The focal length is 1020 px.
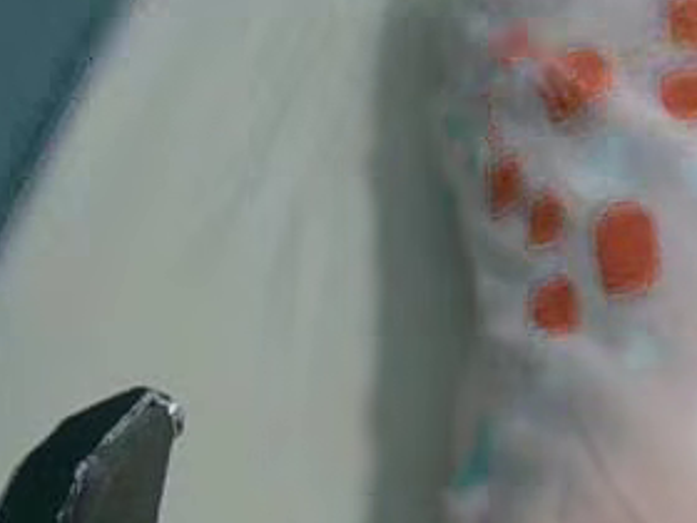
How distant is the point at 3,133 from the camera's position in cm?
53.2

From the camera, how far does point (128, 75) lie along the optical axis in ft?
2.022

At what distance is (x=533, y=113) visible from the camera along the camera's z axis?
0.416 meters

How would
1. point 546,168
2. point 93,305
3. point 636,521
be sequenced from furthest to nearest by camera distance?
point 93,305
point 546,168
point 636,521

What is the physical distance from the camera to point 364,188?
54.8cm

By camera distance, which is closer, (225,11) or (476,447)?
(476,447)

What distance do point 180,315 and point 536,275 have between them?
0.672ft

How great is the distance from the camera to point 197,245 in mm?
532

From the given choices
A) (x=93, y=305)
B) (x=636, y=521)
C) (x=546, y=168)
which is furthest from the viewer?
(x=93, y=305)

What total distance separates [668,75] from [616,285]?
9.9 cm

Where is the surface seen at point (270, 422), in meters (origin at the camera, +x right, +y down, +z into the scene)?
(-0.035, 0.073, 0.463)

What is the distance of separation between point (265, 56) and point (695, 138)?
0.325 metres

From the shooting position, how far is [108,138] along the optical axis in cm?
58.4

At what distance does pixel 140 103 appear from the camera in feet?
1.969

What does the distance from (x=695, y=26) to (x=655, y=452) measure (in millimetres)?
187

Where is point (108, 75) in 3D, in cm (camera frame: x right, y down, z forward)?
(-14.2, -11.0, 61.7)

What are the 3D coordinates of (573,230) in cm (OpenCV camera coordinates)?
(8.2, -1.1, 36.4)

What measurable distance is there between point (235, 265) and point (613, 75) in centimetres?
21.6

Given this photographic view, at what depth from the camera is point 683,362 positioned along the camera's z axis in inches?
12.24

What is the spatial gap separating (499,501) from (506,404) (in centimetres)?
3.6

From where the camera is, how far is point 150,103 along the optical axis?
1.967 feet

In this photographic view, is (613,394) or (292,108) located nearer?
(613,394)

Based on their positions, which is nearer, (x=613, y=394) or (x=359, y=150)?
(x=613, y=394)
